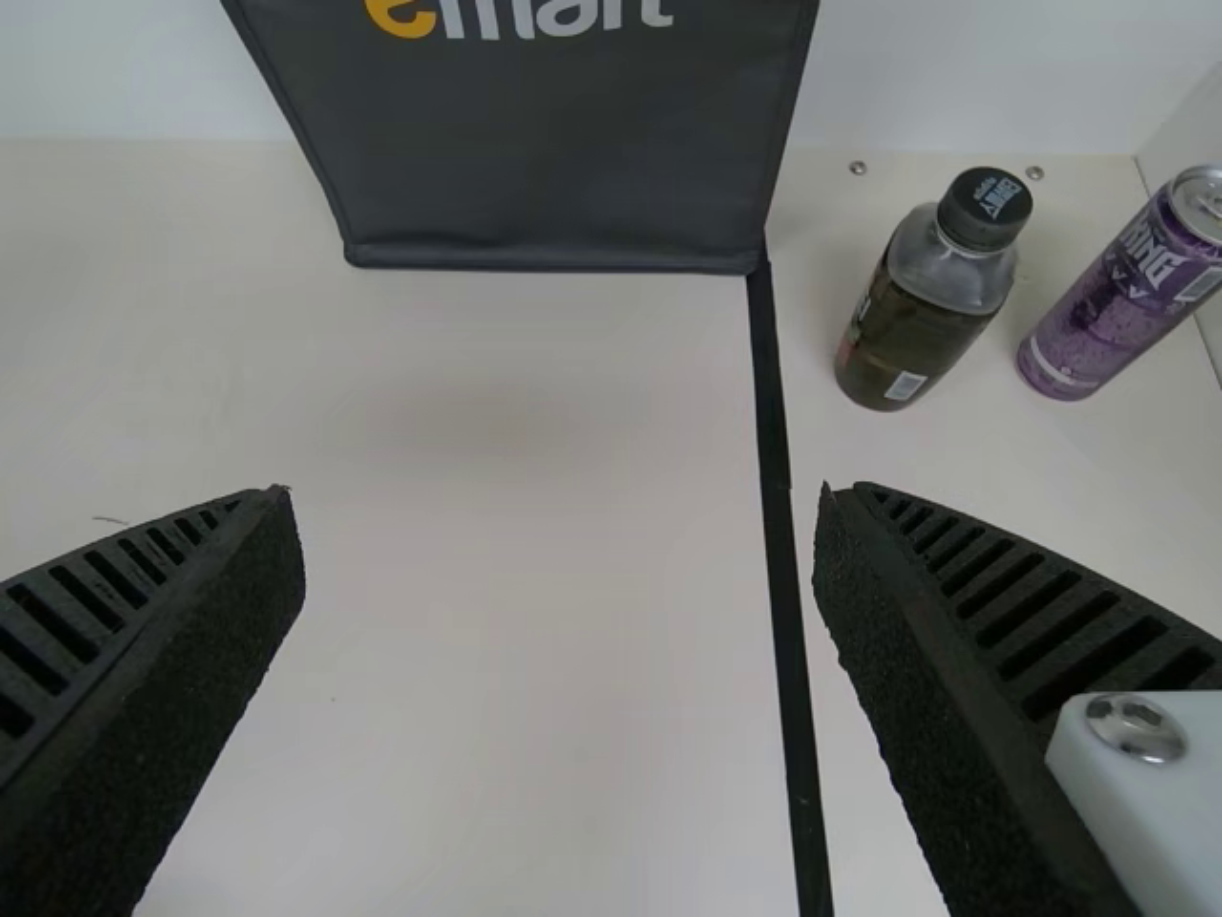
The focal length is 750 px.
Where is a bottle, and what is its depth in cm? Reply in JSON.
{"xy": [944, 276], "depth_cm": 38.3}
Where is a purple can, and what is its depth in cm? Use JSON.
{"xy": [1159, 268], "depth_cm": 38.9}
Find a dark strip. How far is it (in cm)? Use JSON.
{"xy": [766, 352], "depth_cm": 51.7}
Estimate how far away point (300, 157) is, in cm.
58.8
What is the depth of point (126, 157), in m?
0.586
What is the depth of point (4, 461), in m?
0.473
